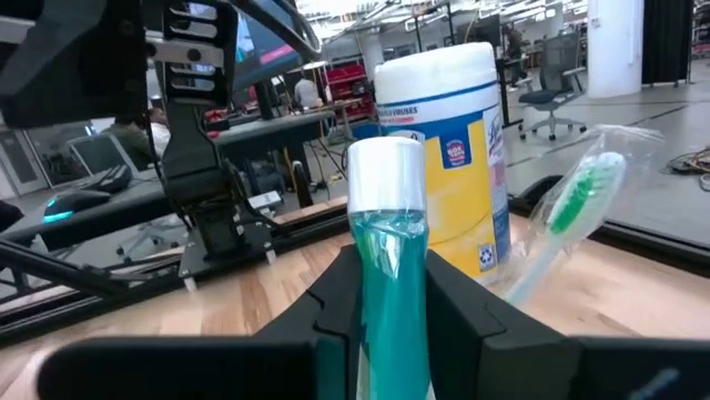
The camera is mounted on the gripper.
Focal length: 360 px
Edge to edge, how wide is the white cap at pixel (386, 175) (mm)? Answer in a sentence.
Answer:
The span of the white cap at pixel (386, 175) from edge to edge is 21 millimetres.
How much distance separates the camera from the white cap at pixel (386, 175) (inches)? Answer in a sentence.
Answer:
Relative to the camera, the white cap at pixel (386, 175) sits at a depth of 3.7 inches.
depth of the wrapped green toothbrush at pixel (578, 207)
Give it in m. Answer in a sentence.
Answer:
The wrapped green toothbrush at pixel (578, 207) lies at roughly 0.105 metres from the camera.
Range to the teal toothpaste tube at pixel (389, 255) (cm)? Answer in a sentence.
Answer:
The estimated depth of the teal toothpaste tube at pixel (389, 255) from the camera is 8.9 centimetres.
